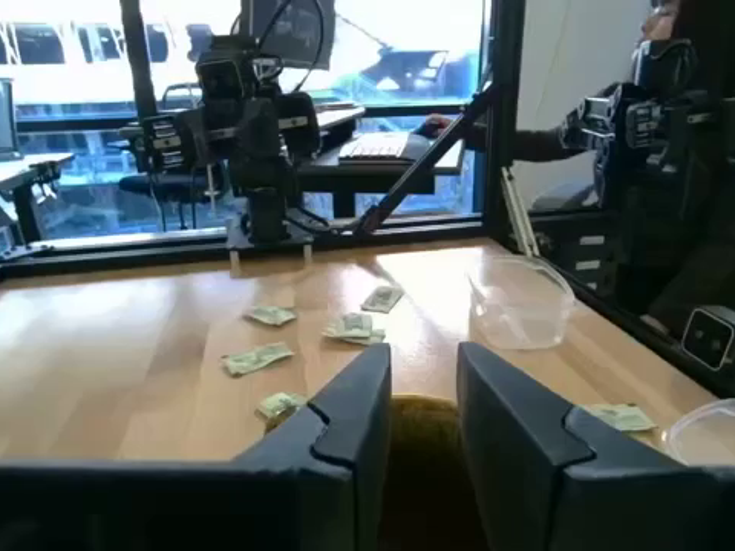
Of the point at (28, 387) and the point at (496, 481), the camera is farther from the point at (28, 387).
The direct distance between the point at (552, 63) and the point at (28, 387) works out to 33.2 inches.
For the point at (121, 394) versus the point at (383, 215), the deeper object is the point at (383, 215).
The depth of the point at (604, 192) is 34.8 inches.
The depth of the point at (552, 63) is 32.0 inches.
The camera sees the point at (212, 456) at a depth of 14.1 inches.
